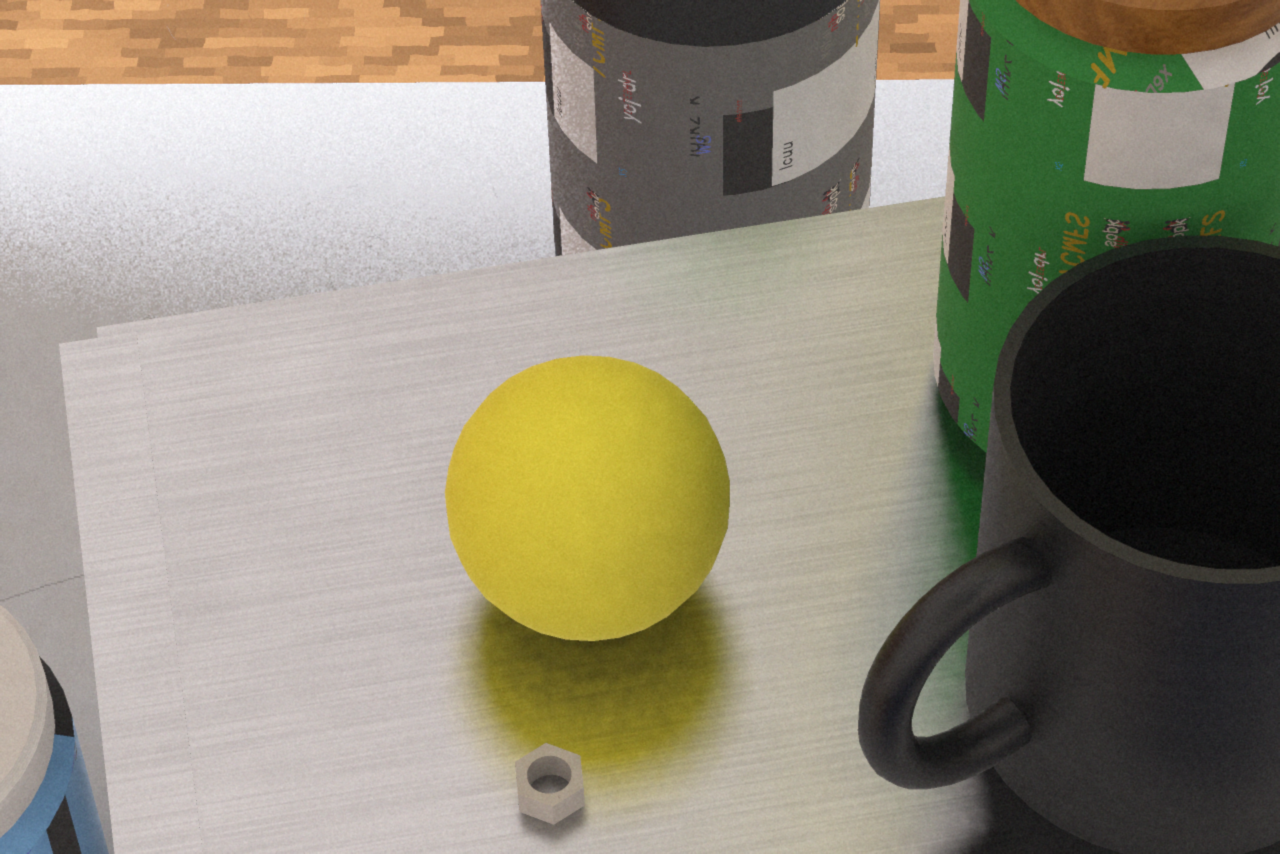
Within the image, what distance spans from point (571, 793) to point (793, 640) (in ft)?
0.198

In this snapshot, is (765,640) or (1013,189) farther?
(765,640)

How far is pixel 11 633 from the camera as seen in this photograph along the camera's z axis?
2.448ft

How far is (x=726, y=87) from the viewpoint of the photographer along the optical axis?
33.20 inches

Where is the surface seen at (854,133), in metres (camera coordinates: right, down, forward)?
(0.056, -0.077, 0.886)

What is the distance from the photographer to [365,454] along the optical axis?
2.356ft

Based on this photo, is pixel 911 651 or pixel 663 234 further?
pixel 663 234

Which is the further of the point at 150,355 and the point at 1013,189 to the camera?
the point at 150,355

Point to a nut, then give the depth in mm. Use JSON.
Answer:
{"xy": [549, 765], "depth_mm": 664}

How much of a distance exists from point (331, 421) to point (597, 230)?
19.4 cm

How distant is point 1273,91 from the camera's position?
24.40 inches

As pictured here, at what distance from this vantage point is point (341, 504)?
71.0 centimetres

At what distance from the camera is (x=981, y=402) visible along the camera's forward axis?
0.698 meters

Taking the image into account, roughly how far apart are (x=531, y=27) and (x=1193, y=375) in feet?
4.518

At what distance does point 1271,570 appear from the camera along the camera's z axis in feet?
1.913

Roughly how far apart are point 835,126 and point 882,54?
1.126m

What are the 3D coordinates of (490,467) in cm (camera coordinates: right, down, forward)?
(-2.9, 0.8, 65.3)

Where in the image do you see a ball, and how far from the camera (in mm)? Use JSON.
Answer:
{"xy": [587, 497], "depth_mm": 646}

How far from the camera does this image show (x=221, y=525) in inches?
27.84
